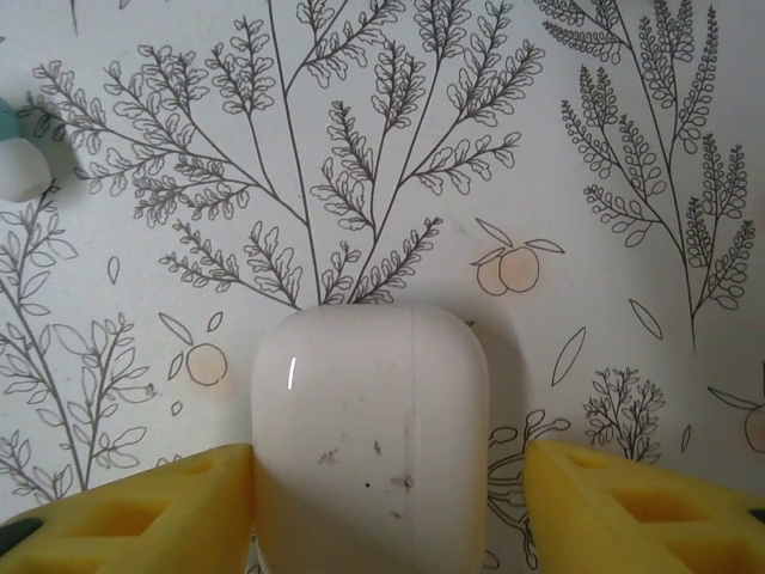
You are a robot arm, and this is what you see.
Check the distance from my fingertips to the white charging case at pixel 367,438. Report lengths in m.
Approximately 0.014 m.
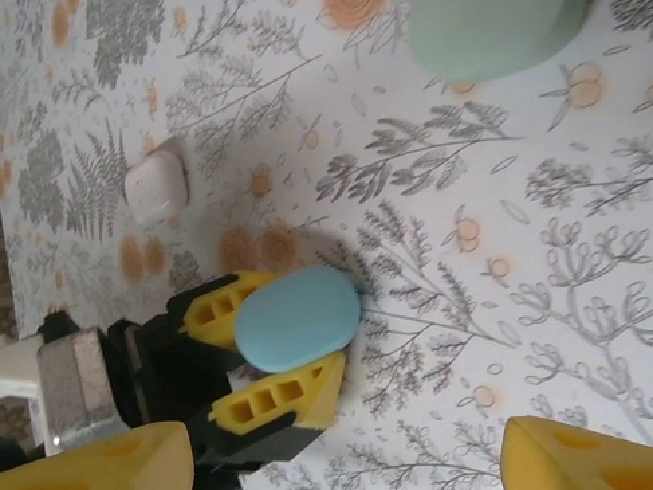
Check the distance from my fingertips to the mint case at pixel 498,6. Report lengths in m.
Approximately 0.146 m.
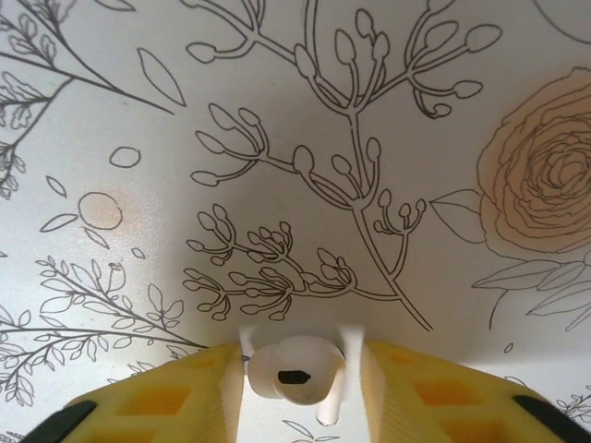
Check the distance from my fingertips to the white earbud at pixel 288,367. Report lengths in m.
Approximately 0.010 m.
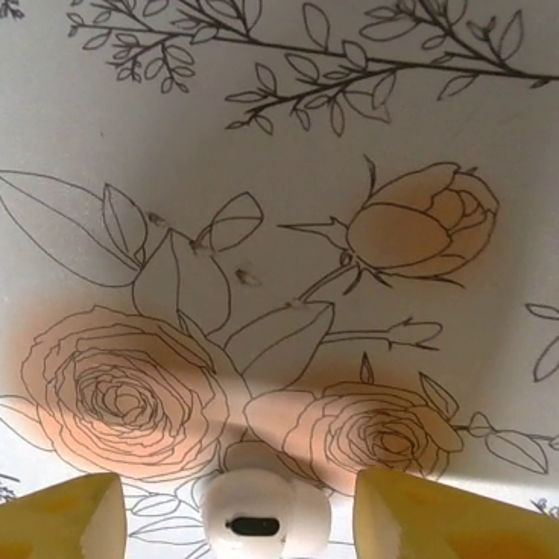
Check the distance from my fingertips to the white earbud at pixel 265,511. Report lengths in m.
Approximately 0.005 m.
